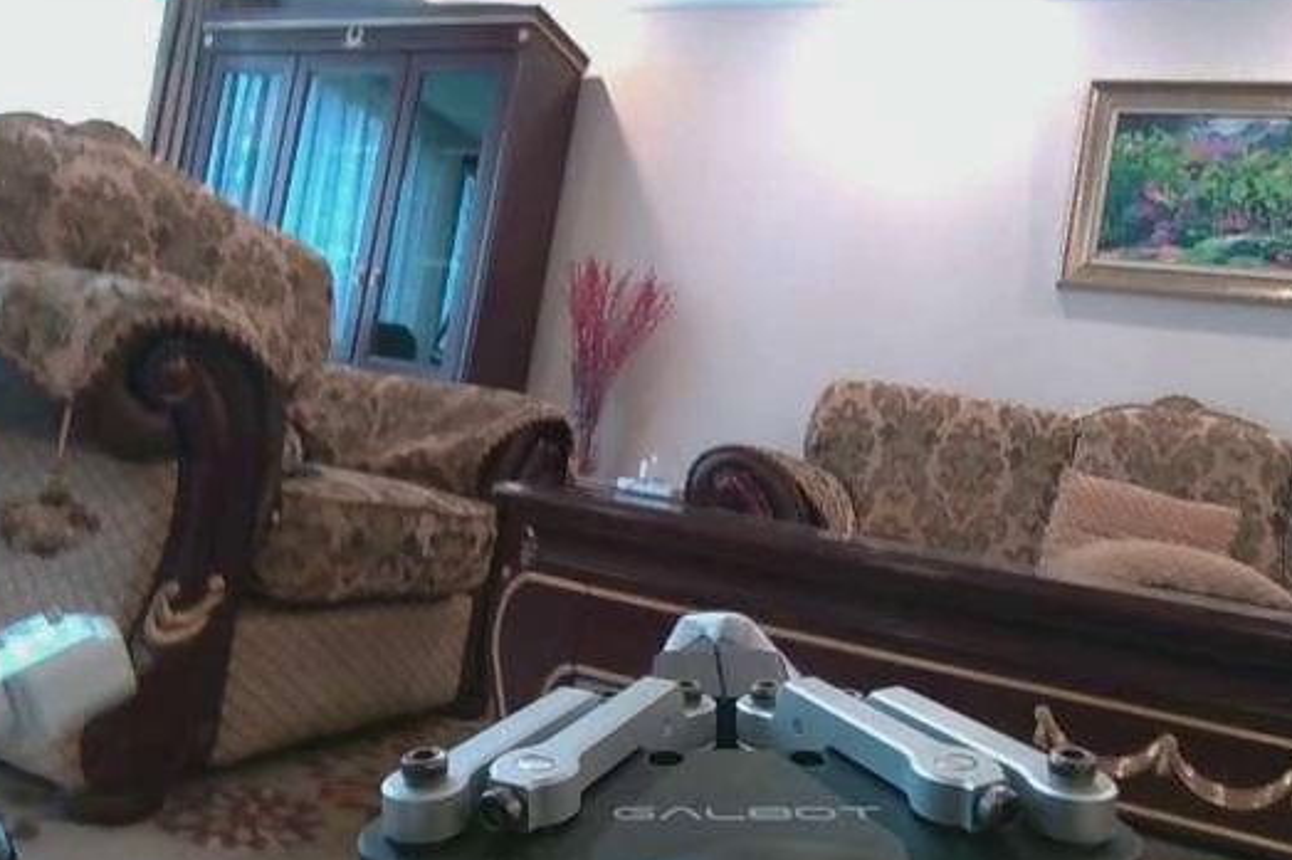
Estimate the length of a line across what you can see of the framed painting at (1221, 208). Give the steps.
True size ≈ 64.9 cm
Opposite edges: (1214, 298), (1233, 84)
Size in the image = √((1233 − 1214)² + (298 − 84)²) = 215 px
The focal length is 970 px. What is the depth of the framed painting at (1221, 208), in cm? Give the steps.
Distance = focal length × true size ÷ size in the image = 970 × 64.9 ÷ 215 = 292.8 cm
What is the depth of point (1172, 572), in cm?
196.5
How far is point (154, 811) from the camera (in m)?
1.260
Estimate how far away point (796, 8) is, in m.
3.424
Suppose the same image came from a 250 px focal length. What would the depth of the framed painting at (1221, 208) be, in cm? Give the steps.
Distance = focal length × true size ÷ size in the image = 250 × 64.9 ÷ 215 = 75.5 cm
